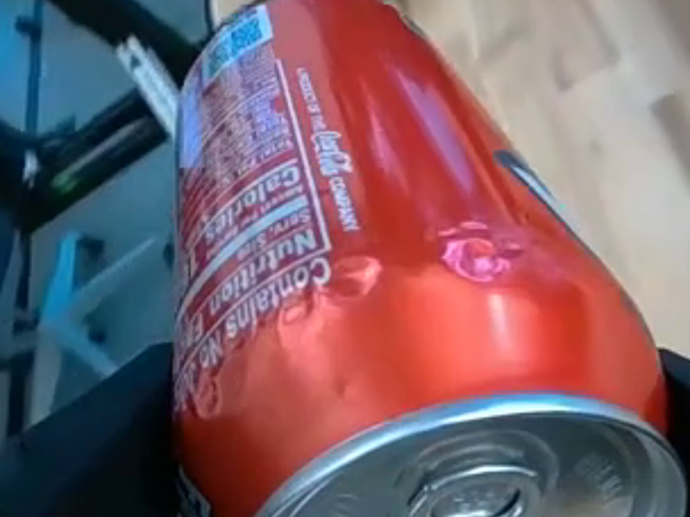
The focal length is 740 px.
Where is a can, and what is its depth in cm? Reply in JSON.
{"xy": [434, 484], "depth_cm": 7.8}
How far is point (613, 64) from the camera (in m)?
0.47
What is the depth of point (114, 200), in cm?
219.0
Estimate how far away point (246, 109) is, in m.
0.12
